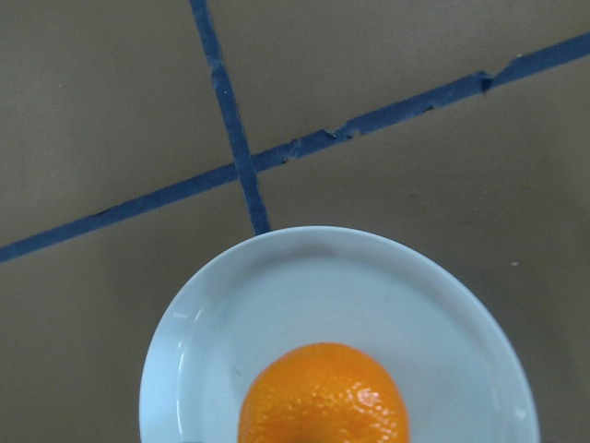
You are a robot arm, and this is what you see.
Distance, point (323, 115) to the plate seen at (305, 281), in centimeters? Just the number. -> 8.6
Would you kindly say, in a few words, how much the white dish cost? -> The photo can't show that.
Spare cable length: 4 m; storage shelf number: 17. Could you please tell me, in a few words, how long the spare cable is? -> It is 4 m long.
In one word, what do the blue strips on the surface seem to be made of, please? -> Tape
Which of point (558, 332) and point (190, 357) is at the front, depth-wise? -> point (558, 332)
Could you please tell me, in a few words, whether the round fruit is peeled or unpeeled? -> It is unpeeled.
